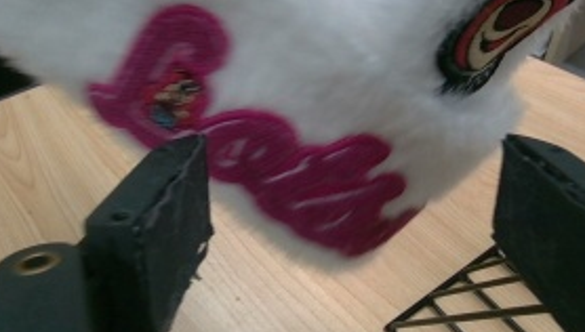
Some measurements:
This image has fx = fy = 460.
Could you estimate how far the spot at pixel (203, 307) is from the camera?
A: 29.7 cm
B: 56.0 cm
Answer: A
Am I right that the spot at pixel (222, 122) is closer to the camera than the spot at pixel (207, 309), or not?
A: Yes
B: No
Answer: A
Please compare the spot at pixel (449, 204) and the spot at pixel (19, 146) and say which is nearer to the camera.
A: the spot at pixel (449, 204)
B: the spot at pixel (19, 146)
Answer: A
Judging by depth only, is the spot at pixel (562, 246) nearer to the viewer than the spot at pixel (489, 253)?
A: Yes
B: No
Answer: A
